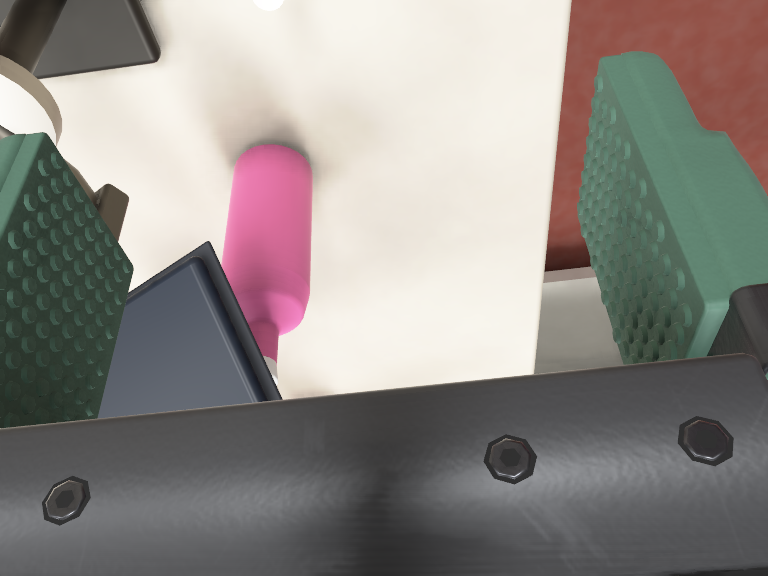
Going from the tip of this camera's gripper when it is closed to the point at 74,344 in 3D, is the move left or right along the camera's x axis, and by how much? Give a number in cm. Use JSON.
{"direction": "left", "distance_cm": 4.5}

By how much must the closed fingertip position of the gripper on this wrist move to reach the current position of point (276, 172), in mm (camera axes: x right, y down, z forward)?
(-94, -90, 522)

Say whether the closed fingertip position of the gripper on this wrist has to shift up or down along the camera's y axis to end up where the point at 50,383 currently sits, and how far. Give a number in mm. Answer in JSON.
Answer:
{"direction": "down", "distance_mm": 37}

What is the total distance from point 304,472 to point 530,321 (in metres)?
0.915

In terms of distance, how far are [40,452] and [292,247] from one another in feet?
1.767

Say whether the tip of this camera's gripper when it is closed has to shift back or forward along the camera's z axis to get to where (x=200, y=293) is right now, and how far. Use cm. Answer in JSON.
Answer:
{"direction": "forward", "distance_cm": 29.1}

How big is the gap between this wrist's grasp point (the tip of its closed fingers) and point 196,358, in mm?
326

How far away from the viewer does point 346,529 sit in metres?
0.061

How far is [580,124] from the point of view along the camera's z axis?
166.4 cm

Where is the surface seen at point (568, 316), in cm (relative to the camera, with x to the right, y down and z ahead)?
(56.6, 8.7, 206.6)

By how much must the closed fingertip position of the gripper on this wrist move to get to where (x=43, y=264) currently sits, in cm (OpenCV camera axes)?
(-4.7, 1.8, -1.7)

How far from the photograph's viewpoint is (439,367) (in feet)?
3.408

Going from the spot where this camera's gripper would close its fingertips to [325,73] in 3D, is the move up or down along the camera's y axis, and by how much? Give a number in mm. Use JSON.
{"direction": "up", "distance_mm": 176}

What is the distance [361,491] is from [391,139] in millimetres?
646

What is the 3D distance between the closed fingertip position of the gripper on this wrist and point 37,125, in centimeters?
37.2

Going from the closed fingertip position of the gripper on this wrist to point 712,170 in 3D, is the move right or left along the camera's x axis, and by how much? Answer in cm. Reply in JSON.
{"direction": "right", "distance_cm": 5.4}

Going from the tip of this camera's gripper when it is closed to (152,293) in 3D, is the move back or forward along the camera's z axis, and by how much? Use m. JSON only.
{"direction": "forward", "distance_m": 0.308}

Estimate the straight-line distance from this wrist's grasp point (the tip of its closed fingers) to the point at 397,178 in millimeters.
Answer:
607

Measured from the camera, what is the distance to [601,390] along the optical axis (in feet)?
0.216

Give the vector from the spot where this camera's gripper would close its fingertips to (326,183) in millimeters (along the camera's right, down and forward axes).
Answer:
(-53, -92, 600)
